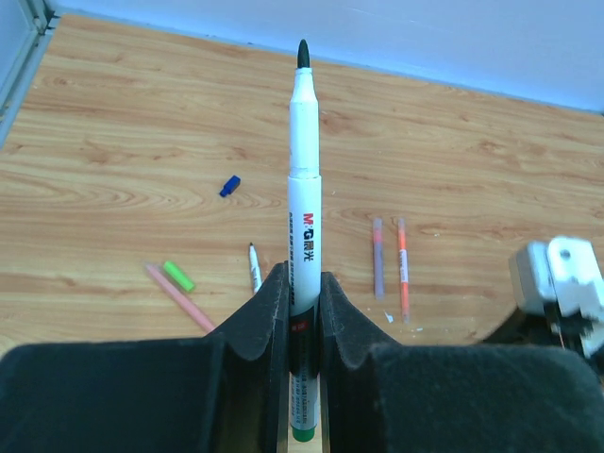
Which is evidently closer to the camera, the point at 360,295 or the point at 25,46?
the point at 360,295

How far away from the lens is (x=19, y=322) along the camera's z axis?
0.361 m

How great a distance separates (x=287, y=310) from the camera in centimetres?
10.7

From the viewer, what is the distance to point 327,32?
2.172 feet

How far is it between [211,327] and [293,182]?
1.088 ft

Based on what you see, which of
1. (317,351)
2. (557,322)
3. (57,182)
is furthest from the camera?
(57,182)

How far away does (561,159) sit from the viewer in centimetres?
71.6

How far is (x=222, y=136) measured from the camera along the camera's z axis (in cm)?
53.7

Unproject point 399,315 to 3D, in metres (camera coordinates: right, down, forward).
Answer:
(0.116, 0.109, 0.467)

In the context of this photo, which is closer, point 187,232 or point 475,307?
point 187,232

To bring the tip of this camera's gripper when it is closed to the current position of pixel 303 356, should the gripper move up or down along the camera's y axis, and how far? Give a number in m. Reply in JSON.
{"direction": "down", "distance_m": 0.022}

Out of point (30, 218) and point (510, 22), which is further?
point (510, 22)

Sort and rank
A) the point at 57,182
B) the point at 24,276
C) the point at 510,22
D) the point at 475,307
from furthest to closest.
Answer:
1. the point at 510,22
2. the point at 475,307
3. the point at 57,182
4. the point at 24,276

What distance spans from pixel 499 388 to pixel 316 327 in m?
0.090

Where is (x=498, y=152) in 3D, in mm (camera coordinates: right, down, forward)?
(355, -144, 679)

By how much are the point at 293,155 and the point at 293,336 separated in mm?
57

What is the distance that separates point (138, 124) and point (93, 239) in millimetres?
183

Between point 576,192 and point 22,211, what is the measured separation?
34.10 inches

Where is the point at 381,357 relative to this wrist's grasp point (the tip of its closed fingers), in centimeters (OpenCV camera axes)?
(0.8, -0.6, -11.4)

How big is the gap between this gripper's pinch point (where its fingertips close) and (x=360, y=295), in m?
0.331

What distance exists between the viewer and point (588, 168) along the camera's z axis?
72.6cm

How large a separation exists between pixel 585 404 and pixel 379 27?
0.740 m

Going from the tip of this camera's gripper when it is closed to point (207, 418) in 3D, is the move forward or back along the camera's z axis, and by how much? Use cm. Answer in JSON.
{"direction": "back", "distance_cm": 11.3}

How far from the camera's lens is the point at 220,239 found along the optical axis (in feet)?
1.501

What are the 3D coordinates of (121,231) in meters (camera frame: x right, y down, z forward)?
(-0.219, 0.002, 0.431)

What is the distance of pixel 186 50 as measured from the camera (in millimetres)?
606

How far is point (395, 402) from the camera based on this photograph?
3.2 centimetres
